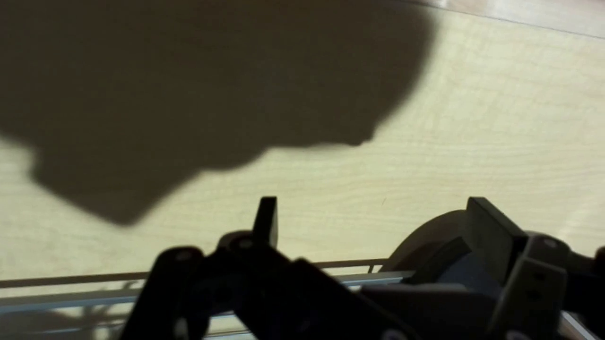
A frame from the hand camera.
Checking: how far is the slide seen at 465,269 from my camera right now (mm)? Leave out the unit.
294
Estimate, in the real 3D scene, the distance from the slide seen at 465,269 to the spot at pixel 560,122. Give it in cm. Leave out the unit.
14.3
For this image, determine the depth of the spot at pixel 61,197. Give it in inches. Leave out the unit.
9.2
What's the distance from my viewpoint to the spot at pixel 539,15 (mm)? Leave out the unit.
225
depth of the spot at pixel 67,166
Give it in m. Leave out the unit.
0.221
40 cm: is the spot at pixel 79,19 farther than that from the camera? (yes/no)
No
